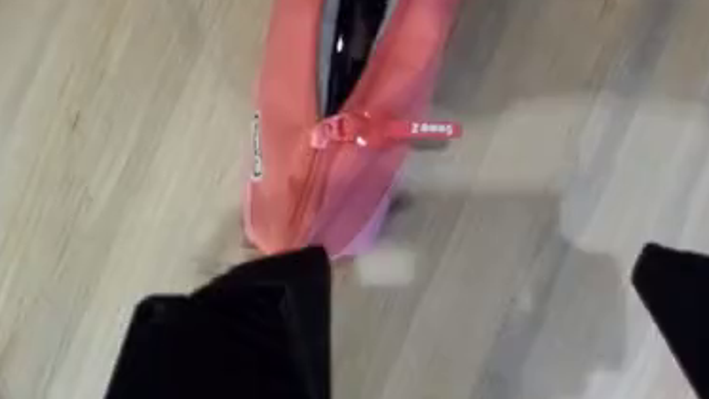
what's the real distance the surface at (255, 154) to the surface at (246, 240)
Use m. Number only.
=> 0.062
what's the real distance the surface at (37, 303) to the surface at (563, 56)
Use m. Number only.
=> 0.348
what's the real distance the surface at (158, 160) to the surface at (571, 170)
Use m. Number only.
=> 0.244
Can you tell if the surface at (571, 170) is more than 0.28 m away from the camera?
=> Yes
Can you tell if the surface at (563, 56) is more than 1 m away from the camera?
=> No
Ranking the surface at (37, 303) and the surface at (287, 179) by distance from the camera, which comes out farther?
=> surface at (37, 303)
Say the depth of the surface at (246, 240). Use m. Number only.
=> 0.411
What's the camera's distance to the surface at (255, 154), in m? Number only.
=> 0.374
